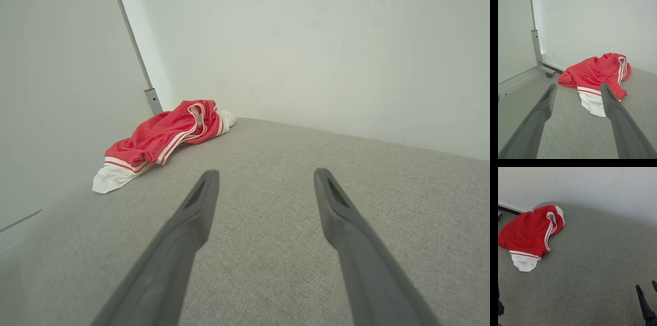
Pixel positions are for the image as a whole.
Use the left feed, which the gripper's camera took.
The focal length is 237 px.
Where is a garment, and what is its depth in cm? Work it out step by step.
Location: (163, 138)
Opposite edges: (97, 172), (218, 109)
Span in the image = sqrt((218 - 97)^2 + (172 - 109)^2) = 136 px
Actual span ≈ 25.3 cm
Distance = focal length * actual span / span in the image = 237 * 25.3 / 136 = 44.1 cm
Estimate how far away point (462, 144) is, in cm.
45.4
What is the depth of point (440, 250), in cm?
19.2
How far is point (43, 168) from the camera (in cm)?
83.8
